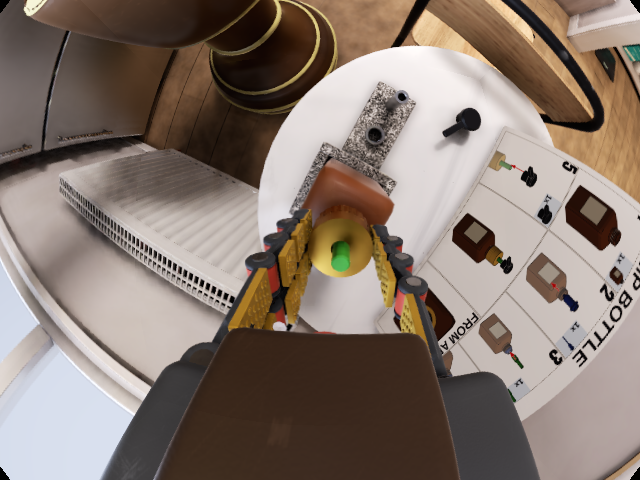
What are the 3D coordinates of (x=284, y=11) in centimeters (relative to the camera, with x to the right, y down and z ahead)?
(-11.8, -75.7, 51.5)

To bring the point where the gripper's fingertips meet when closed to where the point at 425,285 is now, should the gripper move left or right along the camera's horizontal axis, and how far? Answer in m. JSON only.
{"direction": "right", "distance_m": 0.035}

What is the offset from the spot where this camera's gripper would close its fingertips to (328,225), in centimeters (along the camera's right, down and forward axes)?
(-0.9, -1.4, -1.0)

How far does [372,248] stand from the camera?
0.162 metres

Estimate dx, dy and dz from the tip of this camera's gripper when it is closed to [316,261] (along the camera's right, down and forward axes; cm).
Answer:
(-1.7, 1.1, 0.2)

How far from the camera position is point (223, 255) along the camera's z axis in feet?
1.676

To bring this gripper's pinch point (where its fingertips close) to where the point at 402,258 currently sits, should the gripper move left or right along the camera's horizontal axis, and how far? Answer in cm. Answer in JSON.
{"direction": "right", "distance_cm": 3.1}

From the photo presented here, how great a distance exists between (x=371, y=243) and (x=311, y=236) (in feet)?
0.137

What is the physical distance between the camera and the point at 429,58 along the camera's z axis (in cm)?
24.4

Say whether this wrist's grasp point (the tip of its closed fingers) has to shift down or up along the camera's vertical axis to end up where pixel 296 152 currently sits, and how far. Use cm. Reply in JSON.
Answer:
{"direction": "up", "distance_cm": 13.1}

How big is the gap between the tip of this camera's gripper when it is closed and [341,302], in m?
0.276

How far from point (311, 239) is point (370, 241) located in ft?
0.134

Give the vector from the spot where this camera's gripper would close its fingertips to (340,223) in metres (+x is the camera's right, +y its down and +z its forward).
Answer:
(-0.001, -0.016, -0.012)

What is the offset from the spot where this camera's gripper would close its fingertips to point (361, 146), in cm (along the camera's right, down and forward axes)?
(4.2, -13.3, 13.5)

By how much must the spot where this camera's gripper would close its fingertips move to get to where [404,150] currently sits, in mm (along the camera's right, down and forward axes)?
(106, -132, 138)

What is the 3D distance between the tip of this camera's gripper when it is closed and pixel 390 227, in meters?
0.210

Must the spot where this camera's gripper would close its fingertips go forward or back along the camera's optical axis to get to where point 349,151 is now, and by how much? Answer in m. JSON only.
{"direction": "forward", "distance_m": 0.140}

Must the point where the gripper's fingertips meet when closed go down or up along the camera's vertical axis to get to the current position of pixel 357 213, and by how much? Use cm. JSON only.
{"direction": "up", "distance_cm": 2.5}

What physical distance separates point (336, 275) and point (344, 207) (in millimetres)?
52

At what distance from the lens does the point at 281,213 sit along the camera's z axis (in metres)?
0.363
